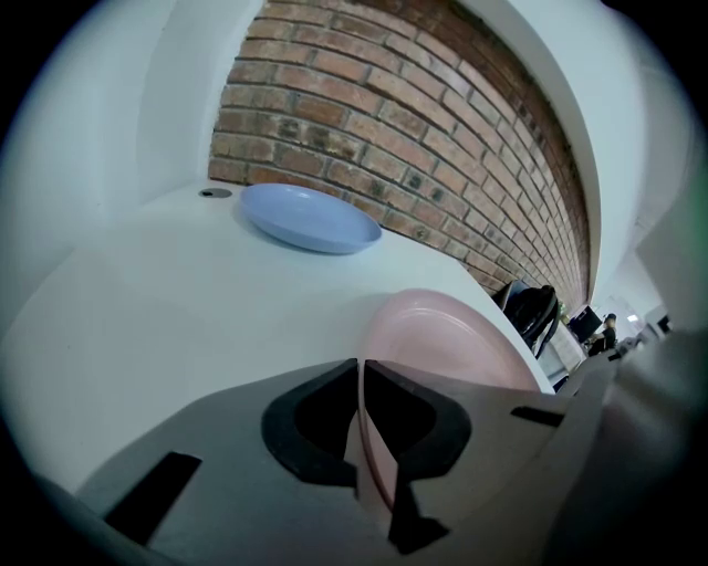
- Determine whether the spot at pixel (438,284) is positioned at a distance of less than 7 inches from the camera. (Y/N)
- N
- Determine whether the spot at pixel (461,152) is positioned at a distance of less than 7.1 inches from the camera. (Y/N)
- N
- Determine whether the spot at pixel (314,161) is positioned at a distance of less than 30 inches from the camera. (Y/N)
- Y
- Determine whether the spot at pixel (482,166) is positioned at a distance of less than 6 inches from the camera. (Y/N)
- N
- Determine whether the spot at pixel (285,293) is positioned at a distance of less than 4.4 inches from the camera. (Y/N)
- N
